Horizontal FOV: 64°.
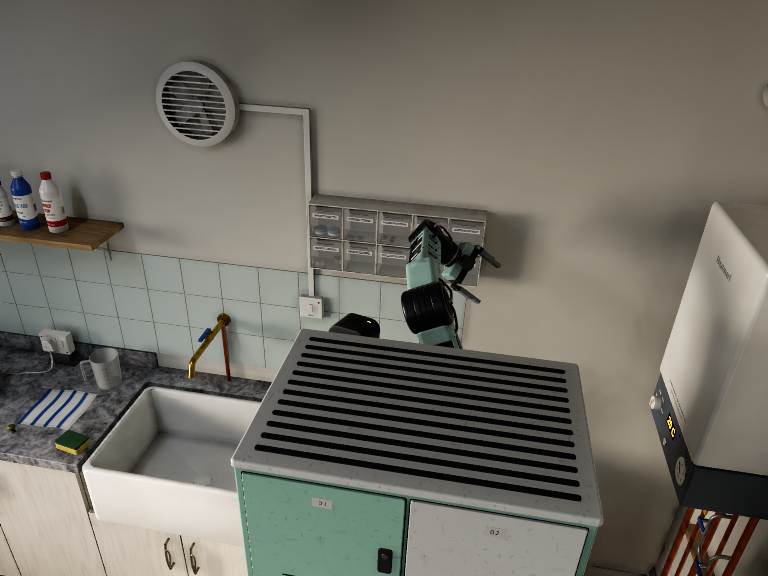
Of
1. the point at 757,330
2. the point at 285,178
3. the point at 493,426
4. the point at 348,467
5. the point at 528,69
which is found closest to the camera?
the point at 348,467

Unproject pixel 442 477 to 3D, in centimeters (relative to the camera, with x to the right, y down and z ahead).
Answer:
(8.8, 28.6, 92.5)

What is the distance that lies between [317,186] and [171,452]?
4.047 feet

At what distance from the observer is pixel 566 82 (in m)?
1.723

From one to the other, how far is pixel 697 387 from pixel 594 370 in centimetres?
57.3

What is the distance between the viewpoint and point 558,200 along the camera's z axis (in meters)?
1.892

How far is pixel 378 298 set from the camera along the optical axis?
7.133 ft

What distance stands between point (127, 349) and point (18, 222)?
63.3cm

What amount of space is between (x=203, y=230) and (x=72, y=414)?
2.774ft

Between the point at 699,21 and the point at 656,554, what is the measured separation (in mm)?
2063

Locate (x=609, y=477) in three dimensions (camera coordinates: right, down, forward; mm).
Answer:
(880, 740, 2394)

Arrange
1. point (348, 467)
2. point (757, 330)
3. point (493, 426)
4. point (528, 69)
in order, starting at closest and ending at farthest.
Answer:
point (348, 467)
point (493, 426)
point (757, 330)
point (528, 69)

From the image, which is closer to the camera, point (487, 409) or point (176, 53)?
point (487, 409)

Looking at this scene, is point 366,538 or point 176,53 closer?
point 366,538

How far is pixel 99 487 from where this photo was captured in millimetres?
2071

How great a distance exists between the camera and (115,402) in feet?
7.628

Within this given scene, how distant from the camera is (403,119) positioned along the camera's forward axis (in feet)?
6.083

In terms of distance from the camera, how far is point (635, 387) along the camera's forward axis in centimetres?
217.2

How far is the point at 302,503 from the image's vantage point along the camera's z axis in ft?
3.154

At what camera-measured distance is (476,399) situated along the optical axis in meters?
1.085

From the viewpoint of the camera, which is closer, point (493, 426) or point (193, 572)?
point (493, 426)

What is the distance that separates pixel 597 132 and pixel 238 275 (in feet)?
4.263

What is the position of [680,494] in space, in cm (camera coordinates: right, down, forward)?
(79.8, 55.6, 165.1)
